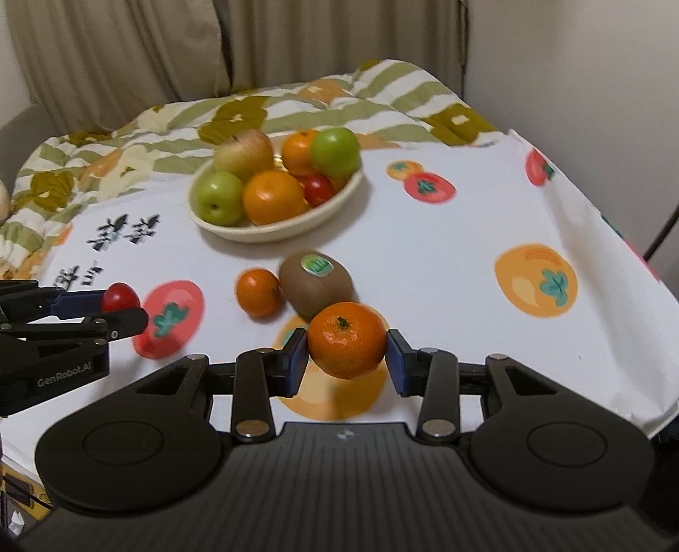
Suppose a laser rangefinder on the camera measures both. Which reflection returns sooner, the small red tomato near (119, 297) or the green fruit near (335, 148)?
A: the small red tomato
B: the green fruit
A: the small red tomato
If you traced a finger across the picture starting from its right side, would it hit the green fruit near (335, 148) after the small red tomato near (119, 297)?
A: yes
B: no
B: no
In a re-render with exponential distance fog, which would show stronger contrast, the small red tomato near (119, 297) or the green fruit near (335, 148)?
A: the small red tomato
B: the green fruit
A: the small red tomato
If a push sent the small red tomato near (119, 297) sliding away from the green fruit near (335, 148), which direction would it head from the camera's viewpoint, left or right?
A: right
B: left
B: left
